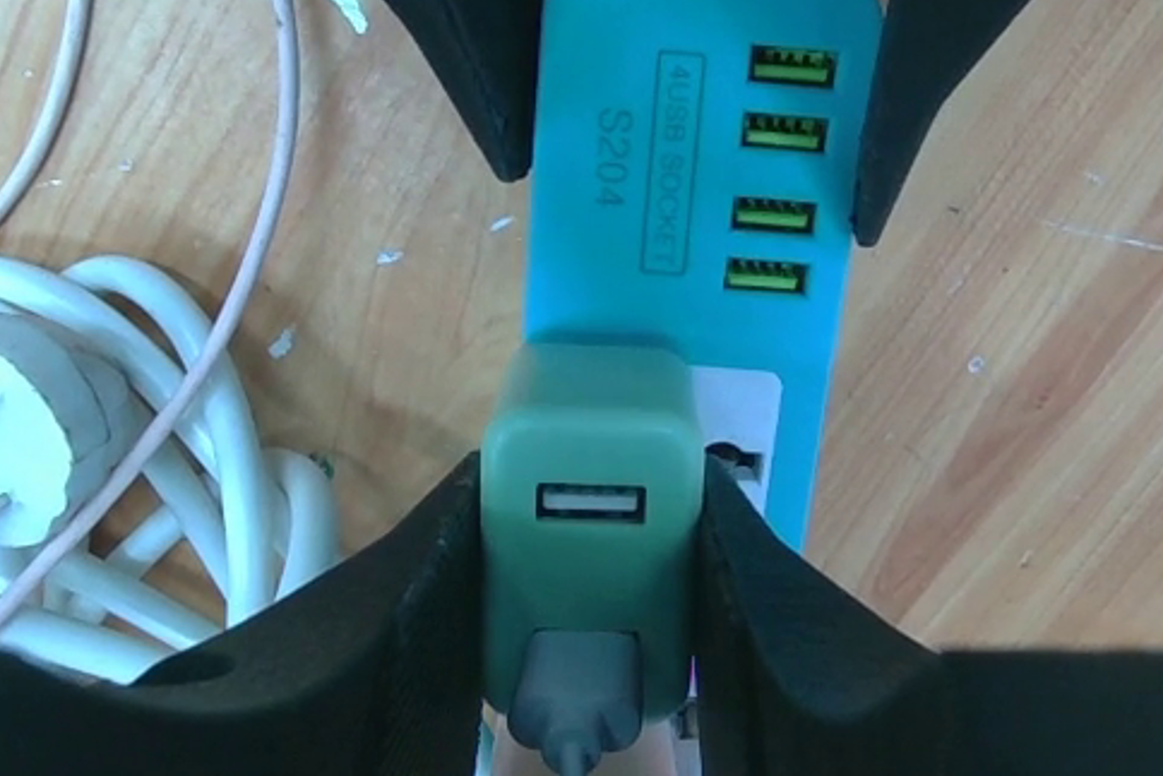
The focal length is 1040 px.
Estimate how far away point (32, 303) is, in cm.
16.6
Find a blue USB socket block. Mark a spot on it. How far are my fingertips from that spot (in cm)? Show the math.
Where the fingertips would meet: pixel (595, 478), depth: about 14.9 cm
Blue USB socket block: pixel (707, 42), depth: about 14.2 cm
Forward = object depth - fingertip depth = 14.2 - 14.9 = -0.7 cm
Right of the fingertips: about 1.6 cm
Down from the fingertips: about -6.1 cm
Straight-line distance = sqrt(forward^2 + right^2 + down^2) = sqrt((-0.7)^2 + 1.6^2 + (-6.1)^2) = 6.3 cm
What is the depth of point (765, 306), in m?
0.15
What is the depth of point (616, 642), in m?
0.12
